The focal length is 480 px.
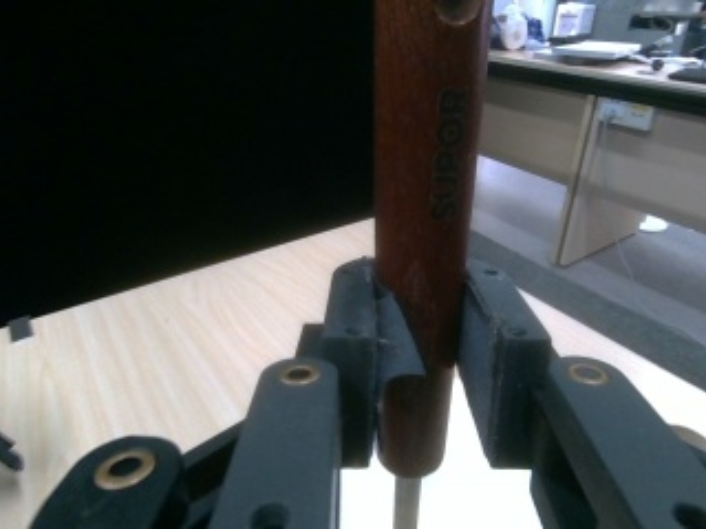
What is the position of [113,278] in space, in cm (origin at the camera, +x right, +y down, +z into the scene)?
(-56.9, 3.4, 115.6)

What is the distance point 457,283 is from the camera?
94 mm

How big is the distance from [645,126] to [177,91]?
152.0 cm

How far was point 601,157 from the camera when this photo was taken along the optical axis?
1798 mm

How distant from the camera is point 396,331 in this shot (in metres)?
0.088

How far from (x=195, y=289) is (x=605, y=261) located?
6.757 feet

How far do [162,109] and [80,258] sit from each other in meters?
0.381

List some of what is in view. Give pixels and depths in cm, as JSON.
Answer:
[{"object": "handle", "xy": [429, 199], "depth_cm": 8.5}]

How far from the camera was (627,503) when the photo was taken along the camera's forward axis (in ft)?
0.156

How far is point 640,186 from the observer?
1.713 metres

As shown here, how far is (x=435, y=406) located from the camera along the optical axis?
0.370 feet

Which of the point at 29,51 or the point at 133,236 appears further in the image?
the point at 133,236

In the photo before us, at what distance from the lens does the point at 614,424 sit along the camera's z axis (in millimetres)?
60

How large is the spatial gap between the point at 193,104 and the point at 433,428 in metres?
1.135

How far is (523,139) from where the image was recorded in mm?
2041

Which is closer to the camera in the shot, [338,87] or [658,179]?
[338,87]

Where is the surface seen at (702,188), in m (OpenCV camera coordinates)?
(1.170, -0.255, 1.551)

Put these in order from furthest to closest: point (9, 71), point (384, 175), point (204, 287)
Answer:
point (9, 71)
point (204, 287)
point (384, 175)
